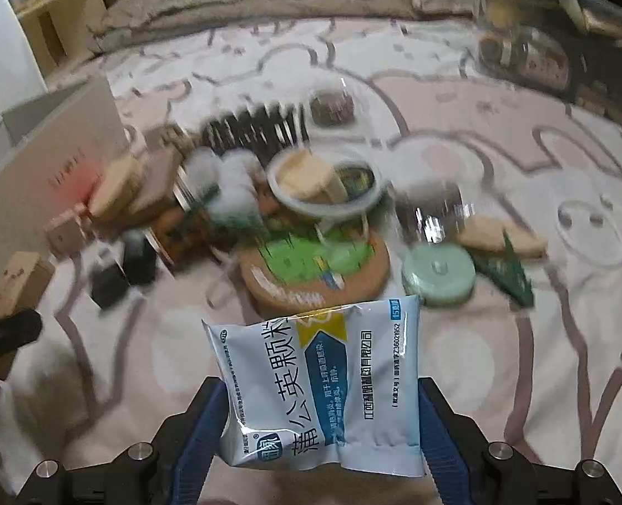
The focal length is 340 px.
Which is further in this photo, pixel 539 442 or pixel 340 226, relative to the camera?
pixel 340 226

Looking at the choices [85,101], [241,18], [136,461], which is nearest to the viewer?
[136,461]

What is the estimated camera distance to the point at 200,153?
26.4 cm

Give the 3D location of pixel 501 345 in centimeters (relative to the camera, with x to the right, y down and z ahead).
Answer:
(11.5, 5.3, 17.8)

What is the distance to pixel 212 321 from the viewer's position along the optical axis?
21.2cm

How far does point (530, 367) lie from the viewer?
164 millimetres

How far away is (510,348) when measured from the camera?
0.575 ft

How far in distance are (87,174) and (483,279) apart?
413 mm

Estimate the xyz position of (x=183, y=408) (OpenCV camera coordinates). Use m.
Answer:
(-0.074, 0.088, 0.172)

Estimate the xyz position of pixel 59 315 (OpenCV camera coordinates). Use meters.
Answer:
(-0.215, 0.046, 0.231)

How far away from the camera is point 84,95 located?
11.75 inches

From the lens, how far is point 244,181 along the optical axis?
246mm

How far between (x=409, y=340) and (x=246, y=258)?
0.453 feet

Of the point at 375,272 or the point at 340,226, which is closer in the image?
the point at 375,272

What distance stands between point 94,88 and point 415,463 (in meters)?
0.453

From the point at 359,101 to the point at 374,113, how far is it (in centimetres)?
3.7

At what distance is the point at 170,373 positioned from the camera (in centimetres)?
18.9

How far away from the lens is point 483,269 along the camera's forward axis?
0.687 ft

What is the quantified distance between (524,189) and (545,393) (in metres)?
0.195

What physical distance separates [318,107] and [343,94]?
34mm

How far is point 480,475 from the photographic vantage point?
0.193 feet

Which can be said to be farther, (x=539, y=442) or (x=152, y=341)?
(x=152, y=341)

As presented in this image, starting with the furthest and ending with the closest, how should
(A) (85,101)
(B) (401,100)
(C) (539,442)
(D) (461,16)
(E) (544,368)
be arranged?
(D) (461,16), (B) (401,100), (A) (85,101), (E) (544,368), (C) (539,442)
